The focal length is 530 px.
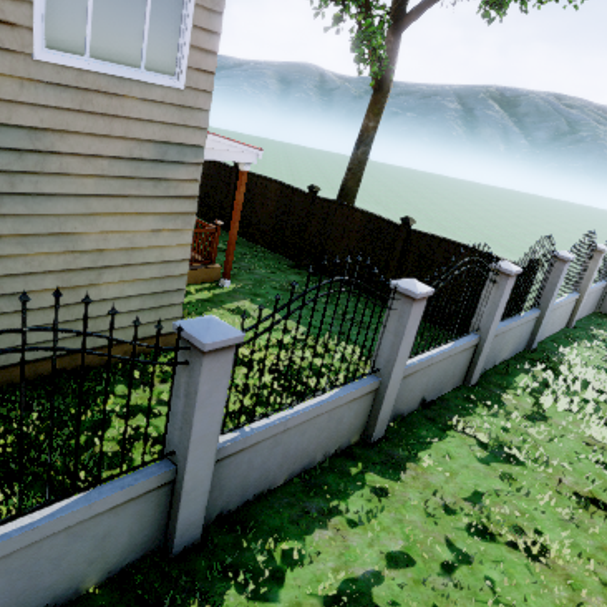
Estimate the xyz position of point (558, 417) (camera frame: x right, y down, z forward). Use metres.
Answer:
(4.55, 2.05, 9.62)

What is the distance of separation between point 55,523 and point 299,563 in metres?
2.41

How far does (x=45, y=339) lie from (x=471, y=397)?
23.2 feet

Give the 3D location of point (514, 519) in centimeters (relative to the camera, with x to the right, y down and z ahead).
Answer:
(263, 270, 665)

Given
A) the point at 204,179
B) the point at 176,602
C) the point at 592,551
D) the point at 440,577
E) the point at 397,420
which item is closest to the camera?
the point at 176,602

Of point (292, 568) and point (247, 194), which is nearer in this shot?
point (292, 568)

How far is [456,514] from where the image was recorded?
21.3 ft

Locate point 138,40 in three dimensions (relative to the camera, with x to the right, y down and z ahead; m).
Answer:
(-2.04, -3.24, 6.54)

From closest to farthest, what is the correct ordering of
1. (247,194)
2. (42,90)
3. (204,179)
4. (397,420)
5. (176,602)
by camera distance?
(176,602) < (42,90) < (397,420) < (247,194) < (204,179)

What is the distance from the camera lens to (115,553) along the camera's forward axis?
455cm

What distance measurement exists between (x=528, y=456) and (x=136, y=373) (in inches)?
236

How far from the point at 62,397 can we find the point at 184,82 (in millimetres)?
4537

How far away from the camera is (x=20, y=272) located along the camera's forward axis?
21.2ft

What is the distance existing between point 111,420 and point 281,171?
32148 mm

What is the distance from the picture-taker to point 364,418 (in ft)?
24.1

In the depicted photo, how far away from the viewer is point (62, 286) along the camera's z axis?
6938mm

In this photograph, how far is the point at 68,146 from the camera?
633cm

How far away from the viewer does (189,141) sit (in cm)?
758

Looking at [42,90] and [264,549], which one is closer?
[264,549]

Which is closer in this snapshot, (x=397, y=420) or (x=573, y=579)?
(x=573, y=579)

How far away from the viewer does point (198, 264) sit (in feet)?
40.1

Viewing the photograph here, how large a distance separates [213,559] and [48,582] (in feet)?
4.99

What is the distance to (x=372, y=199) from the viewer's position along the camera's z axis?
33296 millimetres
